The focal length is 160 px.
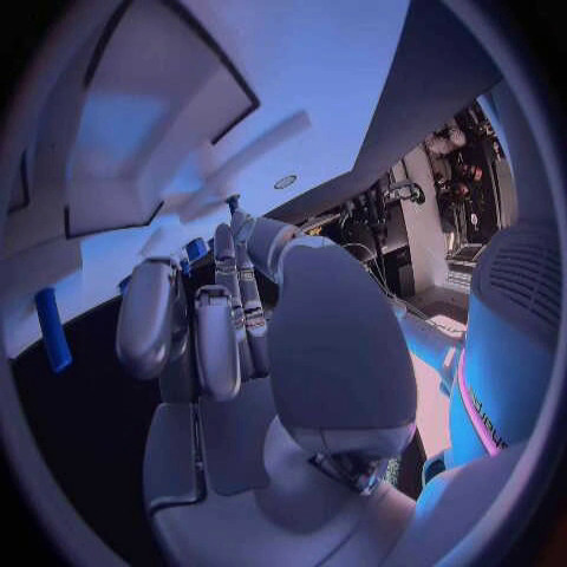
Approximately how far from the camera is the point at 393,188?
1014 mm

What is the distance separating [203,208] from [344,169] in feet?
0.598

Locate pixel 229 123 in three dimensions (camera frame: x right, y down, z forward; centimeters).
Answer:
(-1.5, -3.8, 3.7)

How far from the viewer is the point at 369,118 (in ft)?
0.277

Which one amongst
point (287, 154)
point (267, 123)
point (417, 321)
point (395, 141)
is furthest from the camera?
point (417, 321)

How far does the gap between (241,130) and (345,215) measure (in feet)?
4.403

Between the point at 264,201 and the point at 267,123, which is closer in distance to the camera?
the point at 267,123

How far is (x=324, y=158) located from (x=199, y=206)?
119 mm

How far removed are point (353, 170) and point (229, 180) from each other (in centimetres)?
21.1

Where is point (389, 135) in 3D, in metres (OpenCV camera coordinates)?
(0.119, -0.128, 0.119)

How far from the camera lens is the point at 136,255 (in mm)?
119

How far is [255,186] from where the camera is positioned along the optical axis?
120 millimetres

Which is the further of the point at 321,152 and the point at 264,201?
the point at 264,201

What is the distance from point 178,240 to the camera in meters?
0.146

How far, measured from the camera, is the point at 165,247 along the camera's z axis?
0.465 ft

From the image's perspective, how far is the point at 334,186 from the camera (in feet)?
0.876

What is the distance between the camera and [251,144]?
7.5cm

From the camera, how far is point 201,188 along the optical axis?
9.0 cm

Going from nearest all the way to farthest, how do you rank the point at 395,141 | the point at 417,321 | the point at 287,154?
the point at 287,154 < the point at 395,141 < the point at 417,321

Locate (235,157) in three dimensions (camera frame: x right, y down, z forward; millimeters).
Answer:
(-26, -59, 81)

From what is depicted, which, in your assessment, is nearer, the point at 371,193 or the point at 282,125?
the point at 282,125

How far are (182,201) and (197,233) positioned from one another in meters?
0.069
